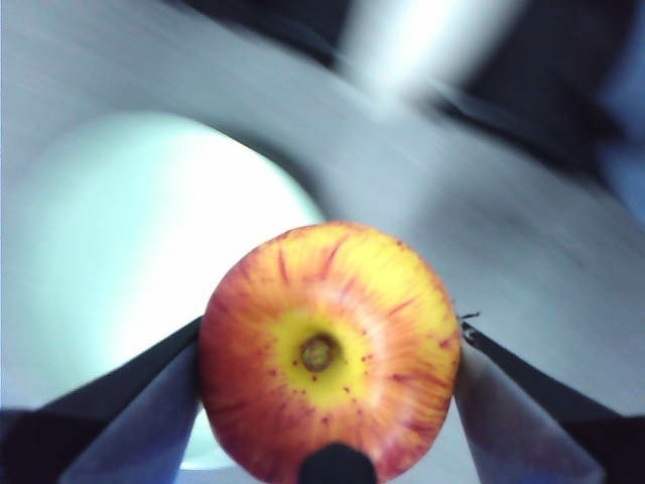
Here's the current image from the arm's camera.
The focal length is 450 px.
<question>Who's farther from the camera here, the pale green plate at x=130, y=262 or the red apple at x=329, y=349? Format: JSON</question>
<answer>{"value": "pale green plate"}</answer>
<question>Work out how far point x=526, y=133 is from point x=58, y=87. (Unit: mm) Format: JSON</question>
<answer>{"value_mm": 310}</answer>
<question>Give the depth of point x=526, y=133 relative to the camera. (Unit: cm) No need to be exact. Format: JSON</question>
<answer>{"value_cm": 25}</answer>
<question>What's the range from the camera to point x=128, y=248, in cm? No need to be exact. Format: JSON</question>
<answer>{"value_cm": 30}</answer>
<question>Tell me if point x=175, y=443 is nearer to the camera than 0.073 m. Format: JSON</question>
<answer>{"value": false}</answer>
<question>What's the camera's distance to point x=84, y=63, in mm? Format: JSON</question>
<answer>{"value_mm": 318}</answer>
